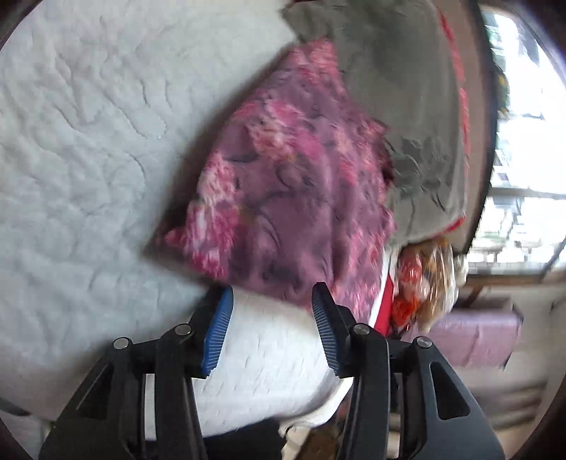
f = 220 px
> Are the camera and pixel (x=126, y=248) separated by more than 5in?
no
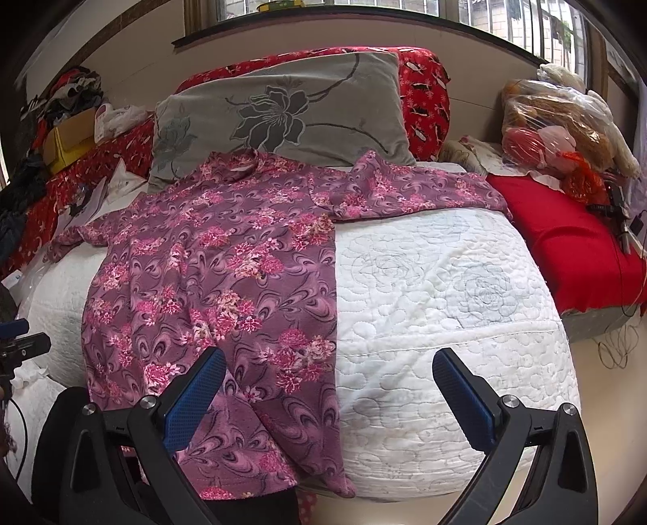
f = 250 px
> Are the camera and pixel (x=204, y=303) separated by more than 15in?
no
